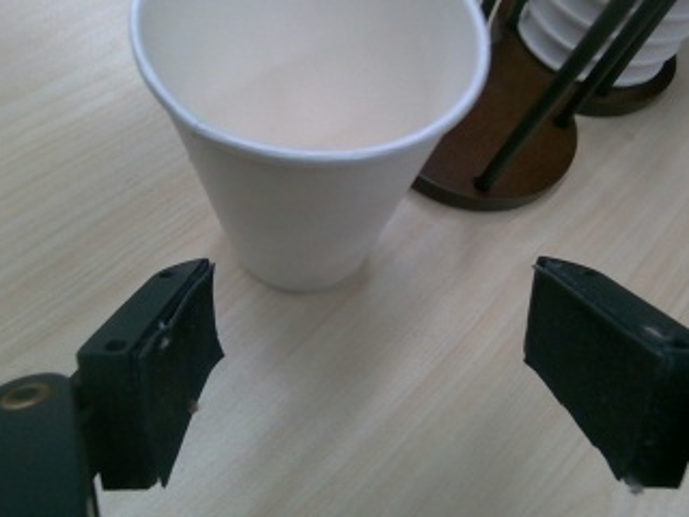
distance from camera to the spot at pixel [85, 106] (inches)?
9.0

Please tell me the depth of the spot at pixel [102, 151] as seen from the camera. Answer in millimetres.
219

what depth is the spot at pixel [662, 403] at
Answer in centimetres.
7.0

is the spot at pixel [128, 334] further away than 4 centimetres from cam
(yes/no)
yes

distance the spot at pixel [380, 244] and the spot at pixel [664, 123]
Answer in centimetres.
18.9

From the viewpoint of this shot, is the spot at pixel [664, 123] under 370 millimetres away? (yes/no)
yes

